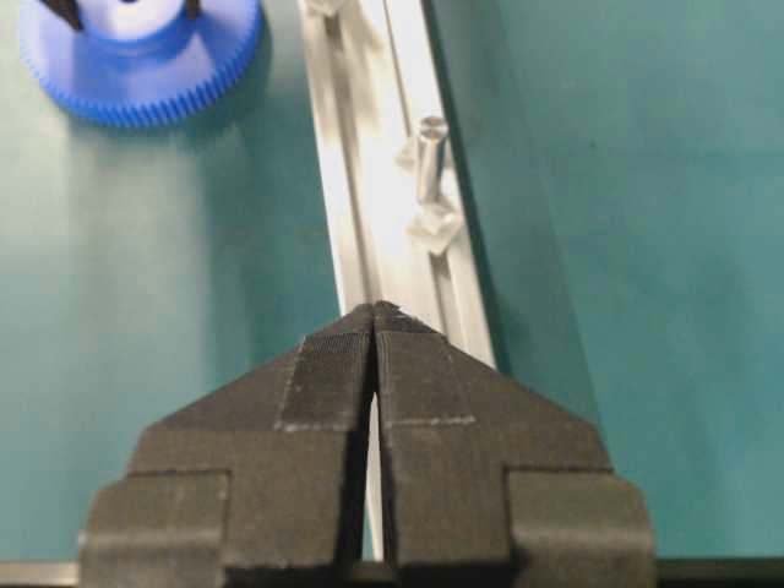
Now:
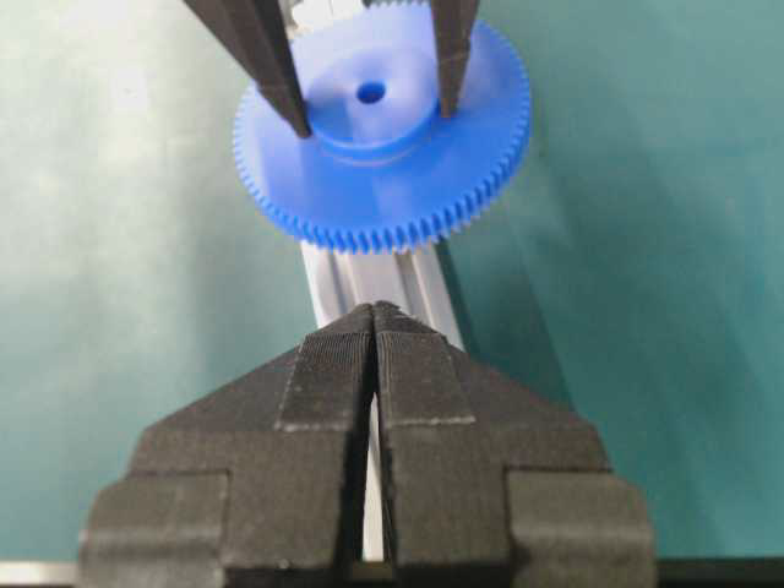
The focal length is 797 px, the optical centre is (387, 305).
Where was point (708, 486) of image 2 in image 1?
[731, 531]
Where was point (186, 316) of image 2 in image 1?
[198, 302]
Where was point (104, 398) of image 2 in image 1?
[109, 386]
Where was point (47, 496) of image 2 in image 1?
[47, 487]
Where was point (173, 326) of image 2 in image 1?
[184, 312]
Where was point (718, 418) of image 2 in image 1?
[748, 458]
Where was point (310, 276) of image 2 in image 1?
[333, 272]
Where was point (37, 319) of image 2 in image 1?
[39, 292]
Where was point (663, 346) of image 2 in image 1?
[698, 375]
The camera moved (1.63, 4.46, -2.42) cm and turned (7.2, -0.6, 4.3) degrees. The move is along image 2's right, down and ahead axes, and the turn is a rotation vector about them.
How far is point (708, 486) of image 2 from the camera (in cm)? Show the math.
Match in image 1: (731, 531)
Lens distortion: small
With the camera's turn undone = (731, 531) rotated by (-7.2, 0.6, -4.3) degrees = (777, 616)
Shift in y = 616 − 486 = 130 px
Pixels from centre = 616 − 305 = 311 px
Depth = (focal length × move down − pixels from centre × move ahead) / shift = (797 × 4.46 − 311 × (-2.42)) / 130 = (3554.62 − (-752.62)) / 130 = 4307.24 / 130 = 33.1 cm
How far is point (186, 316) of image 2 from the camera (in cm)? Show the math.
Match in image 1: (198, 302)
Lens distortion: small
With the camera's turn undone = (198, 302) rotated by (-7.2, 0.6, -4.3) degrees = (209, 416)
Shift in y = 416 − 316 = 100 px
Pixels from centre = 416 − 305 = 111 px
Depth = (focal length × move down − pixels from centre × move ahead) / shift = (797 × 4.46 − 111 × (-2.42)) / 100 = (3554.62 − (-268.62)) / 100 = 3823.24 / 100 = 38.2 cm
